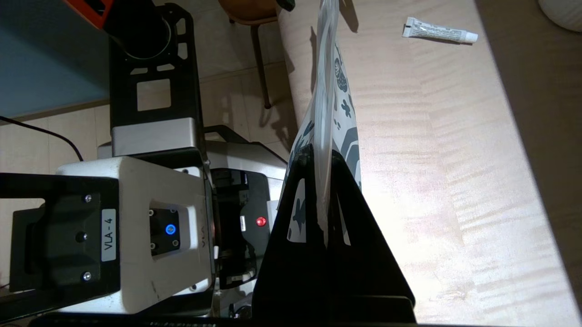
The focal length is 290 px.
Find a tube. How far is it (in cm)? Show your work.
Position in the image: (439, 34)
Endpoints: (404, 26), (478, 35)
Size in pixels = sqrt((478 - 404)^2 + (35 - 26)^2) = 75 px
Physical size ≈ 7.6 cm
Depth = focal length * physical size / size in pixels = 290 * 7.6 / 75 = 29.4 cm
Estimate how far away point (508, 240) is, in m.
0.277
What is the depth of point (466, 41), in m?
0.309
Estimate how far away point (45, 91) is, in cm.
104.1
